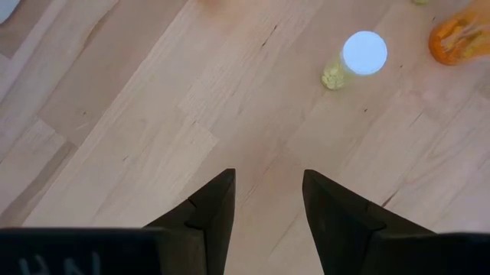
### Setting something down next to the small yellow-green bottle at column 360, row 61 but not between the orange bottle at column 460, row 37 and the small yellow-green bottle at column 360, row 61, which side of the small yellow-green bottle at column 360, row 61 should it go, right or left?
left

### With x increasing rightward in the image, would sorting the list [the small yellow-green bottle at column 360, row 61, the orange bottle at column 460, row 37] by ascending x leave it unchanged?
yes

